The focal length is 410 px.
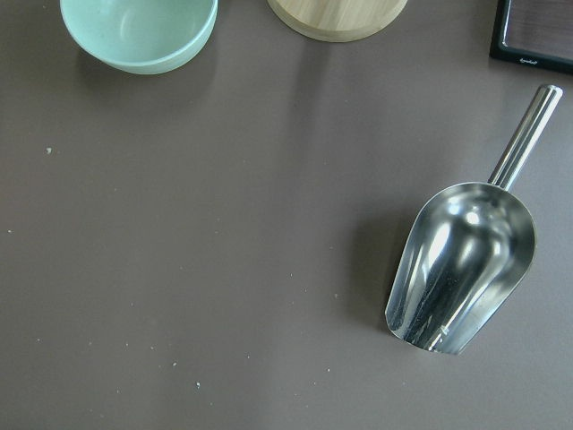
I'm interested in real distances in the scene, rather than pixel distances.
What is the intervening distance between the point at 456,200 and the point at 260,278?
0.593 ft

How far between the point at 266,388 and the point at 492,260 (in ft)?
0.72

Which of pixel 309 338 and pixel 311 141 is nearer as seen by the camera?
pixel 309 338

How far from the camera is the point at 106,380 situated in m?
0.36

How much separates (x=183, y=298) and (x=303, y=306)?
10.7cm

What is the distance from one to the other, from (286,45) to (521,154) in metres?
0.23

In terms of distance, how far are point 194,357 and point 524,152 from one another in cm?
32.4

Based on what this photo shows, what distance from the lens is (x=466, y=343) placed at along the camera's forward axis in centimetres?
34.3

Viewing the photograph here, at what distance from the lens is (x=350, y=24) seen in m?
0.39

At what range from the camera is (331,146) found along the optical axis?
386mm

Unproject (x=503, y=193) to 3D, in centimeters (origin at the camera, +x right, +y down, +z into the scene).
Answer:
(17.2, -1.6, 33.0)

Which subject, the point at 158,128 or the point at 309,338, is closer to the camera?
the point at 309,338

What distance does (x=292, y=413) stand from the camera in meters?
0.35

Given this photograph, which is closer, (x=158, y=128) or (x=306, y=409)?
(x=306, y=409)

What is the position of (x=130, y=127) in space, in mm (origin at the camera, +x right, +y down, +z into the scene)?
(-149, -81, 391)

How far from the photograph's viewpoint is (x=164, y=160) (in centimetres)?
38.6

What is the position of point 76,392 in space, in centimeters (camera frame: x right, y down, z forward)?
(-18.3, 15.5, 35.8)

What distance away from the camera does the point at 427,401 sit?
1.161 ft

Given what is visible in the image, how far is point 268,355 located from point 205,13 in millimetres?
306

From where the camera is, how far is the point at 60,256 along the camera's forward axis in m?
0.38

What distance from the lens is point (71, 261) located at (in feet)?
1.23
